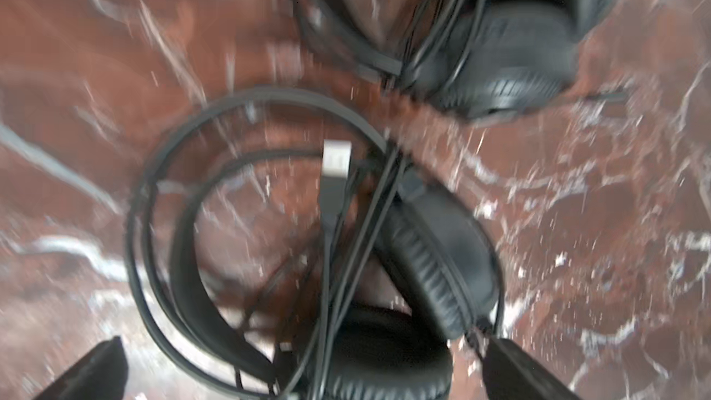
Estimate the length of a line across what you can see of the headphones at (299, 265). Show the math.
True span: about 22.3 cm
Edge pixels: (164, 143), (447, 399)
Apparent span = sqrt((447 - 164)^2 + (399 - 143)^2) = 382 px
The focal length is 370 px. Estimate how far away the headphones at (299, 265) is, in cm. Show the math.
Distance = focal length * true span / apparent span = 370 * 22.3 / 382 = 21.6 cm
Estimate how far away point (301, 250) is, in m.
0.28
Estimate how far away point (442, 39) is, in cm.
22.0
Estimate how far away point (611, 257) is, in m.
0.39
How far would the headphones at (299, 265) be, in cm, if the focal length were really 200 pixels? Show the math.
Distance = focal length * true span / apparent span = 200 * 22.3 / 382 = 11.7 cm
